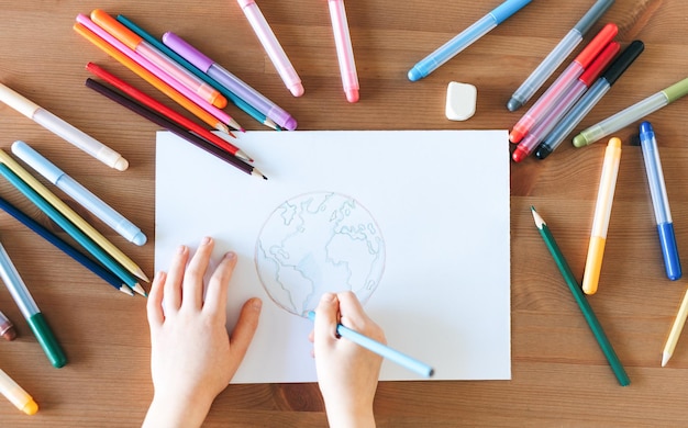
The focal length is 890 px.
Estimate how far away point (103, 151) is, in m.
0.729
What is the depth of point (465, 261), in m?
0.749
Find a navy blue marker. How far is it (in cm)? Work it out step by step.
Position in the image: (659, 201)
Opposite edges: (644, 122), (675, 280)
Size in pixels = sqrt((675 - 644)**2 + (280 - 122)**2) = 161 px
Physical size ~ 13.7 cm
Distance = focal length * physical size / size in pixels = 890 * 13.7 / 161 = 75.7 cm
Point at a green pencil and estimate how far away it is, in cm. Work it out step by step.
Position in the image: (581, 299)
Opposite edges: (531, 206), (628, 384)
Size in pixels = sqrt((628 - 531)**2 + (384 - 206)**2) = 203 px
Physical size ~ 17.1 cm
Distance = focal length * physical size / size in pixels = 890 * 17.1 / 203 = 75.0 cm
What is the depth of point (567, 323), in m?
0.756
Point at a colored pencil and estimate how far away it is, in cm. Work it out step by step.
Position in the image: (174, 128)
Opposite edges: (86, 80), (266, 179)
Size in pixels = sqrt((266 - 86)**2 + (179 - 80)**2) = 205 px
Physical size ~ 17.0 cm
Distance = focal length * physical size / size in pixels = 890 * 17.0 / 205 = 73.8 cm
